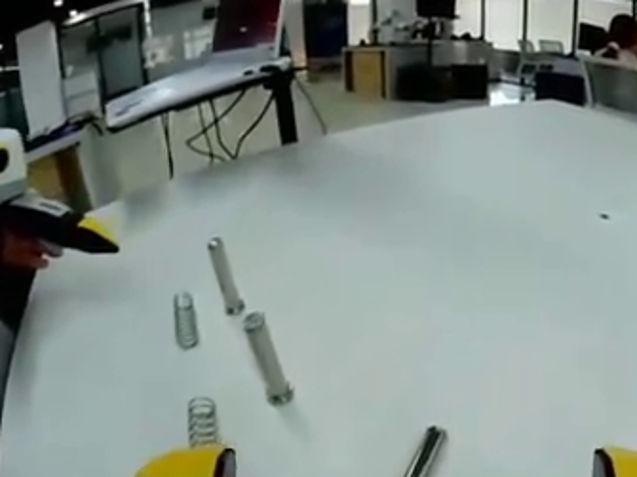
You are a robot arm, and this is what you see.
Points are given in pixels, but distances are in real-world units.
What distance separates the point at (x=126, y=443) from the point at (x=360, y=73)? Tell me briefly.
~5.33 metres
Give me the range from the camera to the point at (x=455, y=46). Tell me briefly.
Looks like 4.53 metres.
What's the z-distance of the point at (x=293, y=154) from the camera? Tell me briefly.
Estimated at 0.65 metres.
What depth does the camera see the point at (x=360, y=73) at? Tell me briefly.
Around 4.97 metres.
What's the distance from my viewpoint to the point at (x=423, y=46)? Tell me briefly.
Maybe 4.53 metres.
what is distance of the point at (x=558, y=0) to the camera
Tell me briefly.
Its depth is about 3.89 metres.
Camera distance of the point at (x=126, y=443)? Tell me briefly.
The point at (x=126, y=443) sits about 0.20 metres away.
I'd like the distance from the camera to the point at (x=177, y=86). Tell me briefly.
Somewhere near 0.57 metres.
